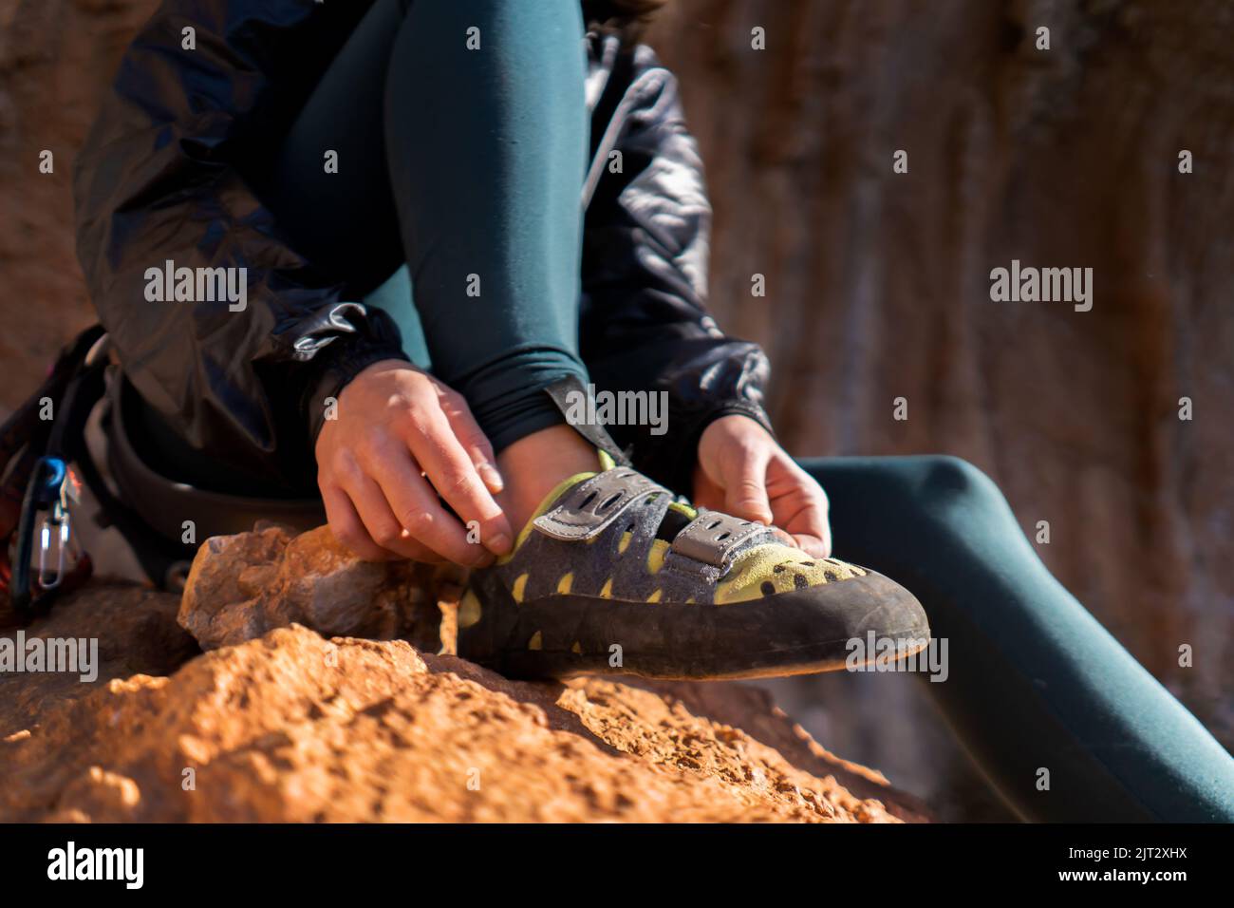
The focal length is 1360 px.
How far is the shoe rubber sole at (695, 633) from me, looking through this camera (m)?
Around 0.670 m.
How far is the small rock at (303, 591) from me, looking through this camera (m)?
Around 0.763 m.
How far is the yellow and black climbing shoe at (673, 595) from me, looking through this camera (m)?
Around 0.680 m.
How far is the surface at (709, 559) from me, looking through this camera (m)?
Around 0.681 m.
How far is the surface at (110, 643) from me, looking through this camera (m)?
Around 0.860 m.
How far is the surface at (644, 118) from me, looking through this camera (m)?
Around 1.054 m.
